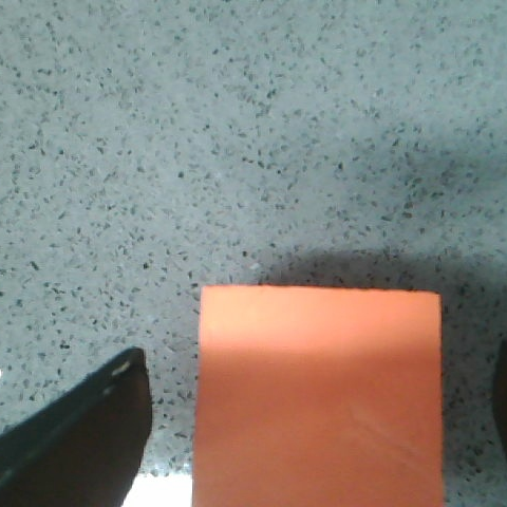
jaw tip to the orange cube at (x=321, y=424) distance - 0.013 m.
